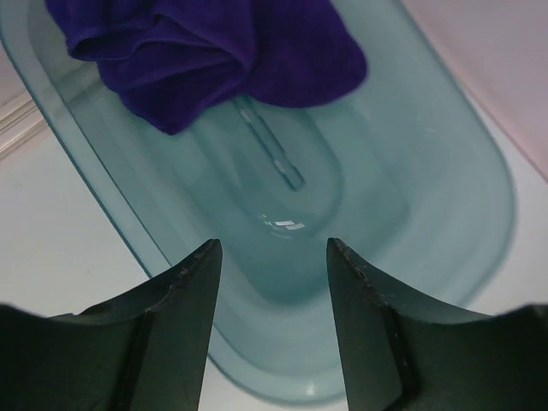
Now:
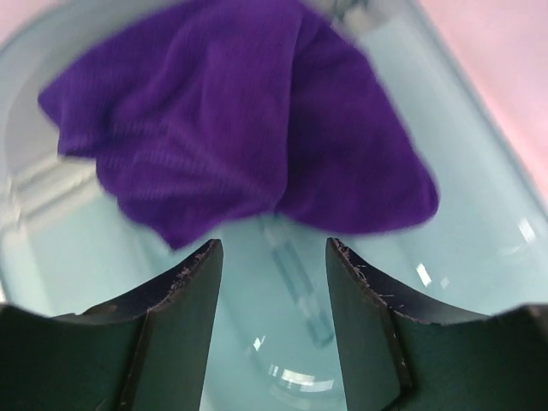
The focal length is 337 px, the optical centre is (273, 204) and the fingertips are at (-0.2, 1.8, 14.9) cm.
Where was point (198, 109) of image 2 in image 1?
out of view
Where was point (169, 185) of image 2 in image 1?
[164, 68]
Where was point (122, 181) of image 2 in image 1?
[123, 72]
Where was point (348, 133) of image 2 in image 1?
[295, 17]
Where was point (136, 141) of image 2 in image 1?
[134, 29]
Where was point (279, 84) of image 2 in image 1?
out of view
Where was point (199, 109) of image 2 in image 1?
out of view
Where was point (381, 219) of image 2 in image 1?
[326, 90]
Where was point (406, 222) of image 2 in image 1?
[344, 90]
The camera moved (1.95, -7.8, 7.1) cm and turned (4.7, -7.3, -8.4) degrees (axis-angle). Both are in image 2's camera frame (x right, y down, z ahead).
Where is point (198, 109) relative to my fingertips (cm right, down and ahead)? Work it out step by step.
Same point in image 1: out of view, so can't triangulate
Depth by eye ≈ 17.6 cm
Right of the camera = (x - centre x) · depth / focal length = (198 - 273) · 17.6 / 337 = -3.9 cm
Down from the camera = (y - centre y) · depth / focal length = (109 - 204) · 17.6 / 337 = -5.0 cm
From the fingertips = (right, down, depth) - fingertips = (-3.9, -5.0, 17.6) - (-0.2, 1.8, 14.9) = (-3.7, -6.8, 2.7) cm
Would closing now pinch that exact spot? no
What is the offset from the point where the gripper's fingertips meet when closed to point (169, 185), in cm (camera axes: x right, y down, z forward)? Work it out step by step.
Same point in image 1: (164, 68)
Lens distortion: small
With the camera's turn undone = (164, 68) rotated by (-4.7, 7.3, 8.4) degrees = (230, 92)
Disparity in y = 92 - 185 = -93 px
Pixels from centre = 92 - 204 = -112 px
Depth = (focal length · move down - pixels from centre · move ahead) / disparity = (337 · (-7.8) - (-112) · 7.1) / (-93) = (-2628.6 - (-795.2)) / (-93) = -1833.4 / (-93) = 19.7 cm
Right of the camera = (x - centre x) · depth / focal length = (169 - 273) · 19.7 / 337 = -6.1 cm
Down from the camera = (y - centre y) · depth / focal length = (185 - 204) · 19.7 / 337 = -1.1 cm
From the fingertips = (right, down, depth) - fingertips = (-6.1, -1.1, 19.7) - (-0.2, 1.8, 14.9) = (-5.9, -2.9, 4.8) cm
Would closing now pinch that exact spot? no
